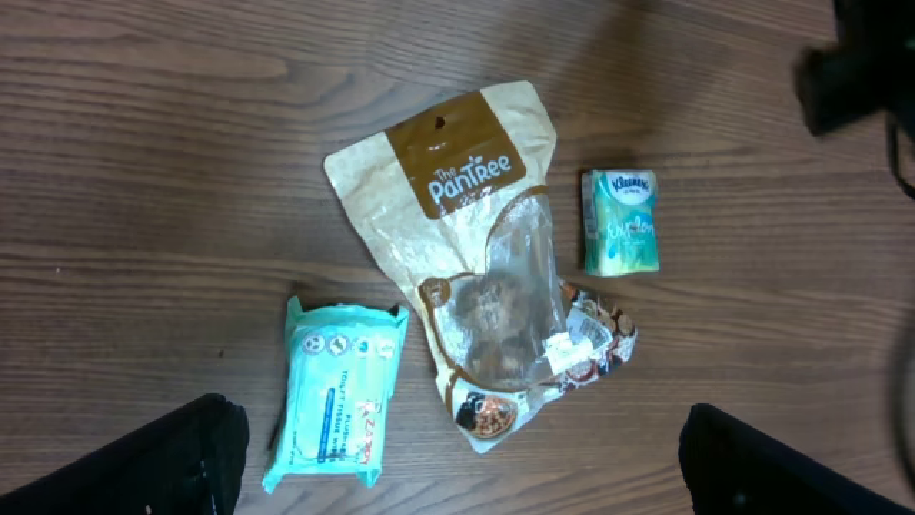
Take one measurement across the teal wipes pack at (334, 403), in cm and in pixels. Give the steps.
Real size: about 10.9 cm
Opposite edges: (324, 473), (349, 304)
Size in pixels = sqrt((349 - 324)^2 + (473 - 304)^2) = 171 px
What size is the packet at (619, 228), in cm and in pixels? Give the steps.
Real size: about 7.2 cm
Opposite edges: (618, 171), (621, 274)
Size in pixels = sqrt((621 - 618)^2 + (274 - 171)^2) = 103 px
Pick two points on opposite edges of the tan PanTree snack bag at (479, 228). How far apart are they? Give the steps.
Real size: about 19.0 cm
Opposite edges: (422, 113), (553, 375)
Size in pixels = sqrt((553 - 422)^2 + (375 - 113)^2) = 293 px
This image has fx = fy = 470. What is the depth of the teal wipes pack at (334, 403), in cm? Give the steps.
Depth = focal length * real size / size in pixels = 470 * 10.9 / 171 = 30.0 cm
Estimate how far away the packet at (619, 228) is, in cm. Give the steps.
Depth = focal length * real size / size in pixels = 470 * 7.2 / 103 = 32.9 cm
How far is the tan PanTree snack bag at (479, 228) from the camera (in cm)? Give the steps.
Depth = focal length * real size / size in pixels = 470 * 19.0 / 293 = 30.5 cm
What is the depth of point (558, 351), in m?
0.299
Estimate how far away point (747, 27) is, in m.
0.369
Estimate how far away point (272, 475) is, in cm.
28.6
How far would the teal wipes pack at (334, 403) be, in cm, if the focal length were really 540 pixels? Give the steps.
Depth = focal length * real size / size in pixels = 540 * 10.9 / 171 = 34.4 cm
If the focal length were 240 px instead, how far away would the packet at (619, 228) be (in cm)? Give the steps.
Depth = focal length * real size / size in pixels = 240 * 7.2 / 103 = 16.8 cm
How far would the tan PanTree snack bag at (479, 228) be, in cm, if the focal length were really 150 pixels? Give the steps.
Depth = focal length * real size / size in pixels = 150 * 19.0 / 293 = 9.7 cm
